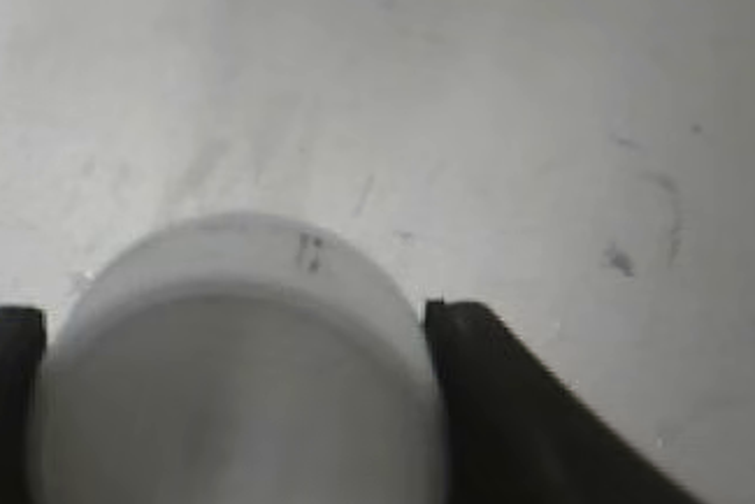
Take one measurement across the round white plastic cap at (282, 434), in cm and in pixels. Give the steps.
True size ≈ 3.8 cm
Endpoints: (28, 447), (443, 427)
Apparent size = sqrt((443 - 28)^2 + (447 - 427)^2) = 415 px
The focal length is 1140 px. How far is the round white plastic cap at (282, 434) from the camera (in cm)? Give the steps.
Distance from the camera = focal length * true size / apparent size = 1140 * 3.8 / 415 = 10.4 cm
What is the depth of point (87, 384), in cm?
10.4
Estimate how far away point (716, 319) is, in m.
0.186
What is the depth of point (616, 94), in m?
0.179
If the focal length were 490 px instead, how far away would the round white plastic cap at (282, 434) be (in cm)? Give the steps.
Distance from the camera = focal length * true size / apparent size = 490 * 3.8 / 415 = 4.5 cm
